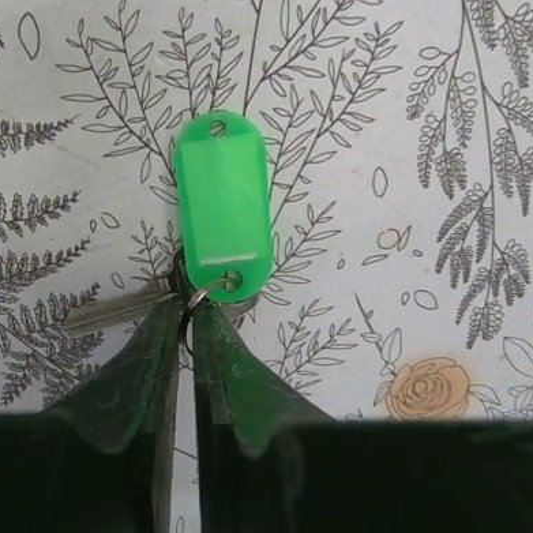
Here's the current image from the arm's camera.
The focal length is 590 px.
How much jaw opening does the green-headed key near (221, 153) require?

roughly 0.8 inches

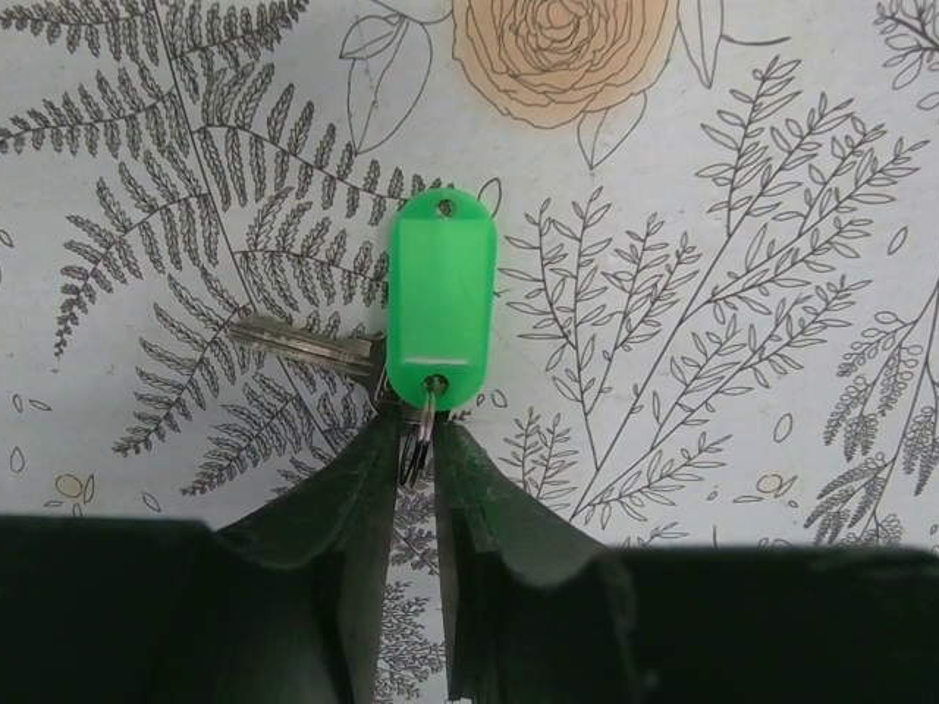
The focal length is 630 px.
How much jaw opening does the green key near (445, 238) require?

roughly 0.8 inches

